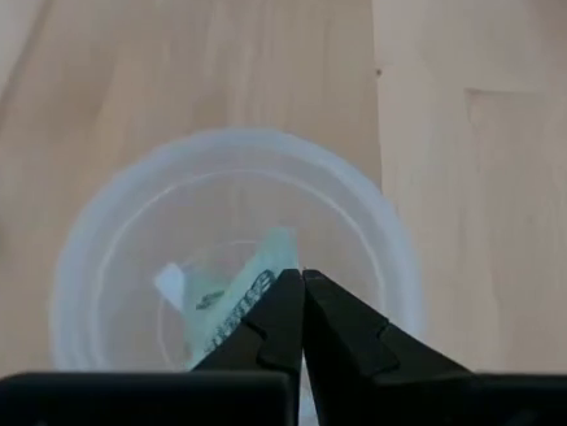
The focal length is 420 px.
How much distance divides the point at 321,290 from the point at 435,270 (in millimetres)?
108

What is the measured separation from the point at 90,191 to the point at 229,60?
101mm

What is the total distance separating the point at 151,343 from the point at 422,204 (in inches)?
5.16

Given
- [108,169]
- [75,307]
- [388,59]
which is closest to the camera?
[75,307]

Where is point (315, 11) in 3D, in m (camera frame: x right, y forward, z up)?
(0.018, 0.245, 0.117)

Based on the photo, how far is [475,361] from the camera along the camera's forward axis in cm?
16.9

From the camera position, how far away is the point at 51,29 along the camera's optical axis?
0.226 m

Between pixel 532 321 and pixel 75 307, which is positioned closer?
pixel 75 307

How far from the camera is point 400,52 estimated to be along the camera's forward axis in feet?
0.773

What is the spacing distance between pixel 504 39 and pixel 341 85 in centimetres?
10.2

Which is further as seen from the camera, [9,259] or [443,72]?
[443,72]

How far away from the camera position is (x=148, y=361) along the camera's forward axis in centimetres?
14.9

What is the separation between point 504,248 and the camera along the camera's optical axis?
0.190m

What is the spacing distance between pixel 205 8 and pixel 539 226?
207 mm

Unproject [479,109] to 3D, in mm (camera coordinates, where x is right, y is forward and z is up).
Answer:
(100, 222, 53)

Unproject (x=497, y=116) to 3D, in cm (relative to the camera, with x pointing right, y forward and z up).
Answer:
(10.9, 22.1, 4.9)

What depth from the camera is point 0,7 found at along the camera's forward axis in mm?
230

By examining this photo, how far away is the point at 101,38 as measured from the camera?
0.226 meters

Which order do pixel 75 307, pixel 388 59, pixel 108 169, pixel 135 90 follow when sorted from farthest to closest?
1. pixel 388 59
2. pixel 135 90
3. pixel 108 169
4. pixel 75 307

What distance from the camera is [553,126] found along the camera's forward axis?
0.726 ft

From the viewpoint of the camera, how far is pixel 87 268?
0.431 feet
